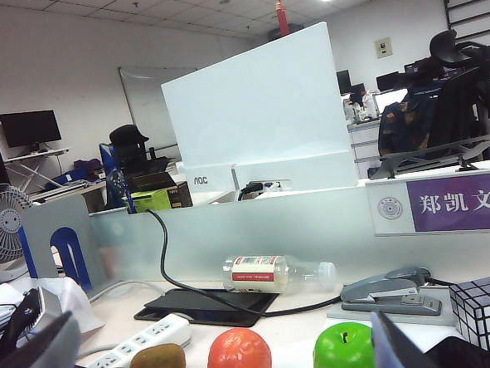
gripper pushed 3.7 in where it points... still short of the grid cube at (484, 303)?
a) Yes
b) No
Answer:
a
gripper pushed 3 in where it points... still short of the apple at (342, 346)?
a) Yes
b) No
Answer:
a
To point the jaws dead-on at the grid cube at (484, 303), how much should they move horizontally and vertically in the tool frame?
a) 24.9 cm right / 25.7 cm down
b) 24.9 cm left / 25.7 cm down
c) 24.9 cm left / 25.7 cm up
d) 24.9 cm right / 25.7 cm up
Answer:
a
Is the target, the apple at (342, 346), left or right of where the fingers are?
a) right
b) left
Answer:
a
